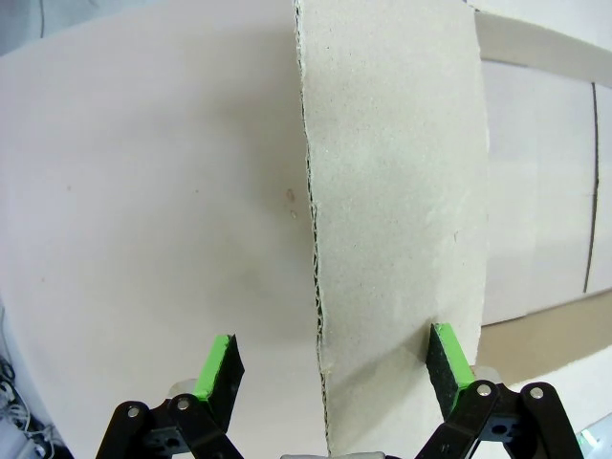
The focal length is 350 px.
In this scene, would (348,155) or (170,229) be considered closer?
(348,155)

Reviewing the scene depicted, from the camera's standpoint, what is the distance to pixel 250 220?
0.26 metres

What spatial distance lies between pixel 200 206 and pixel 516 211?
27.5cm

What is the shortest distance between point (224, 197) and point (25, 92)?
0.22 meters

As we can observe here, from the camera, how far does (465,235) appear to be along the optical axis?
0.16m

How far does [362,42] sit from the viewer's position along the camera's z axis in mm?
132

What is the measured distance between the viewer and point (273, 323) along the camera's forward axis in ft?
0.93

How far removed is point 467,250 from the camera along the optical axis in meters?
0.16

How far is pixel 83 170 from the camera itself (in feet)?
0.80

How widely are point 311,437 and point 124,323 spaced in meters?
0.22

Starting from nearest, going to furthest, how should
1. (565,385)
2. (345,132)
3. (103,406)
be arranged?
(345,132) → (565,385) → (103,406)

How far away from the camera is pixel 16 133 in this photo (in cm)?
22.8

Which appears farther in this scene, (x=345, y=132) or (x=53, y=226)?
(x=53, y=226)

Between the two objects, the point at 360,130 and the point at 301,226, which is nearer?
the point at 360,130

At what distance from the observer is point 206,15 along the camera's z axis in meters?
0.23

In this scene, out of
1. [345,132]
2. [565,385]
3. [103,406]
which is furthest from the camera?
[103,406]

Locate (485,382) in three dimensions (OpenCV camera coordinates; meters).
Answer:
(0.057, 0.047, 0.094)

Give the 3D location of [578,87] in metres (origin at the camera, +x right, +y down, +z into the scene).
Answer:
(0.284, -0.154, 0.259)

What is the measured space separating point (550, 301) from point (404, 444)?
248mm

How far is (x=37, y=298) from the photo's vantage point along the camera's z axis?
0.858 ft

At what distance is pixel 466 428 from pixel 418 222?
0.309ft

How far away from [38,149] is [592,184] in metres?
0.55

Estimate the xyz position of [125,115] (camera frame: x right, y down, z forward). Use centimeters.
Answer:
(-14.2, -9.4, 23.7)
